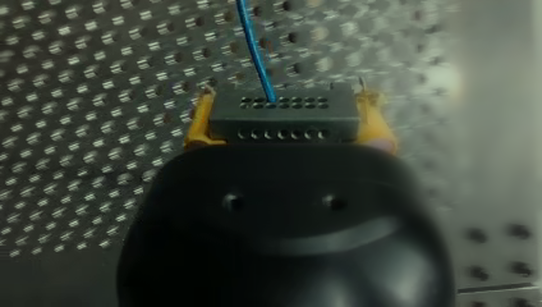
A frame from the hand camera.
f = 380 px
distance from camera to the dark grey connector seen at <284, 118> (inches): 5
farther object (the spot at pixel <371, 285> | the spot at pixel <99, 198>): spot at pixel <99, 198>
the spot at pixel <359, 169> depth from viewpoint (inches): 3
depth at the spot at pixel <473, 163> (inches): 10
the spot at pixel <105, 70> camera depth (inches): 11
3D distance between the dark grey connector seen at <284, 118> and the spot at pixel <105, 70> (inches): 8
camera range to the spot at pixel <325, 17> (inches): 10
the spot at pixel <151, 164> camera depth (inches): 11
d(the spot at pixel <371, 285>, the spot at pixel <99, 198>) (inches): 11
